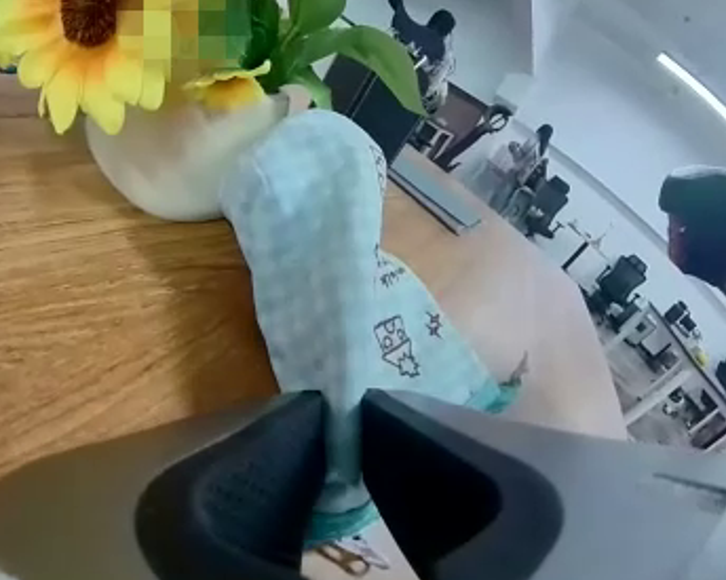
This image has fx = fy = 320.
Q: Say how much deeper the point at (539, 378) sits than the white pot at (161, 165).
A: ~13.7 centimeters.
Q: In terms of distance from the camera, by what margin does the point at (545, 334) exceed the zipper pouch at (315, 235)?
A: ~21.5 centimeters.
Q: How far from the camera would you say the point at (254, 380) is?
A: ~12.4 centimeters.
Q: What is the distance between the zipper pouch at (315, 235) and the white pot at (161, 165), measured point to point?
A: ~8.5 centimeters.
